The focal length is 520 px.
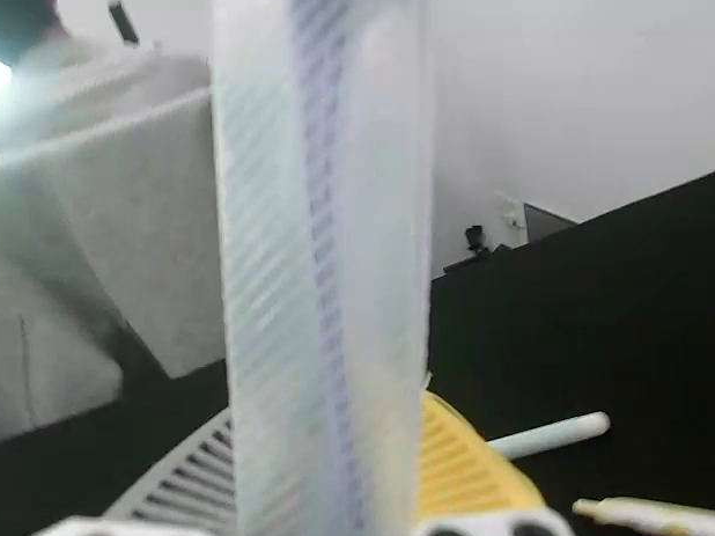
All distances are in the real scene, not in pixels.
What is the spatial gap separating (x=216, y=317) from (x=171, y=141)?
178 mm

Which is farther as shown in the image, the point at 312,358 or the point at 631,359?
the point at 631,359

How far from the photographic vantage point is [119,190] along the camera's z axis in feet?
1.607

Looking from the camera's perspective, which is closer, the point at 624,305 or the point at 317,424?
the point at 317,424

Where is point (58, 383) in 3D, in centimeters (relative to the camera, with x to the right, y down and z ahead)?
(-30.4, 11.7, 52.9)

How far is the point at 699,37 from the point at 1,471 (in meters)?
1.137

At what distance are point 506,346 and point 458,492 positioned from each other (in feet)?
0.893

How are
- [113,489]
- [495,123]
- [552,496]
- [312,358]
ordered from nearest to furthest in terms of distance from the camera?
[312,358]
[552,496]
[113,489]
[495,123]

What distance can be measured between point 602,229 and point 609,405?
22.2 centimetres

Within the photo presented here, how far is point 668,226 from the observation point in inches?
17.96

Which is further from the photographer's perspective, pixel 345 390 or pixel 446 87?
pixel 446 87

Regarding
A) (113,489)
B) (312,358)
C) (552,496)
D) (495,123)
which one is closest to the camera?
(312,358)

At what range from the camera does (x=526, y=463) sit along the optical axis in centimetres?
29.3

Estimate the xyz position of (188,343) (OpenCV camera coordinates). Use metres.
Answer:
(-0.175, 0.078, 0.539)

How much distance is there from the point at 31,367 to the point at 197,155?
10.69 inches

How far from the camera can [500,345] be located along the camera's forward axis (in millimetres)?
387

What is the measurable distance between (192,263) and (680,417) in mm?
419

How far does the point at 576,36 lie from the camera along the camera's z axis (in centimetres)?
122.2

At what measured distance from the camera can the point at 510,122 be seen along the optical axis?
5.562ft

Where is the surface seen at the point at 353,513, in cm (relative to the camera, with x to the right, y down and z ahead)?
(-0.1, 5.5, 11.9)

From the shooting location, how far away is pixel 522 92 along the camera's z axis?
156.0 centimetres

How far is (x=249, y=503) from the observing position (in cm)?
11.8

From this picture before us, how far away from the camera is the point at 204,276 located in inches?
20.70
